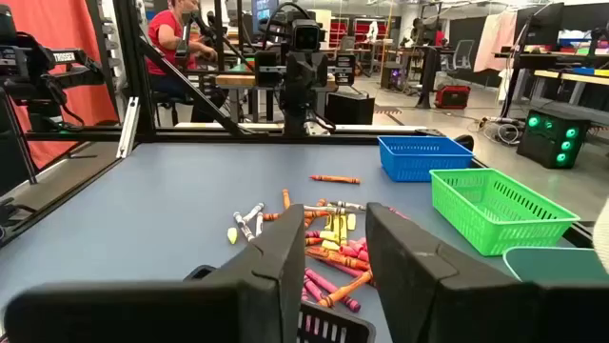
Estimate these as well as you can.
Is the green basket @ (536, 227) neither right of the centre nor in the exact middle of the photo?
No.

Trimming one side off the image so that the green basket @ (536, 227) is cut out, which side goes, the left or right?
Right.

